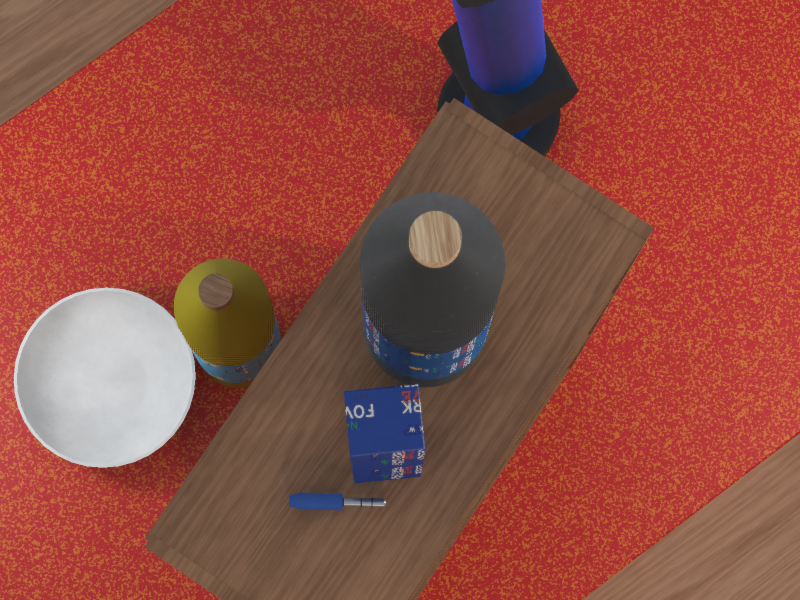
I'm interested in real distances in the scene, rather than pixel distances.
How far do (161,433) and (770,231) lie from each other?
0.653 metres

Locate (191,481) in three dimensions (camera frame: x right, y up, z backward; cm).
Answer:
(-14.6, -12.7, -151.0)

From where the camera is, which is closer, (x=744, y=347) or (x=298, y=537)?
(x=298, y=537)

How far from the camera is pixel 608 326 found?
7.192ft

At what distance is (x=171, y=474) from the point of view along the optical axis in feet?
7.096

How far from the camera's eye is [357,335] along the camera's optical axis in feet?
5.016

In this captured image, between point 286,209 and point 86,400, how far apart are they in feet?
0.922

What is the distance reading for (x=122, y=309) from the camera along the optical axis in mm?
2167

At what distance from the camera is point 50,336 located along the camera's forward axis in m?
2.161

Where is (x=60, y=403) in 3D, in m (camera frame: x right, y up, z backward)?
(-0.341, -0.104, -2.166)

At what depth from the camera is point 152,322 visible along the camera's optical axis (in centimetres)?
216.5

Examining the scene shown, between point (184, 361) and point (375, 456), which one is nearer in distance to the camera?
point (375, 456)

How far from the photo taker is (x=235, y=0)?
2.250 meters

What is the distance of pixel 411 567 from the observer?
150.1 centimetres

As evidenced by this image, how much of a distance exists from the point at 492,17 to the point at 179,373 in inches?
24.07

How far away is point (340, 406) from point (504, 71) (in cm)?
48.8

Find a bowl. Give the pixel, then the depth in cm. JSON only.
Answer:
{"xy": [104, 377], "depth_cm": 217.5}

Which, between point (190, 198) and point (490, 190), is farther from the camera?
point (190, 198)
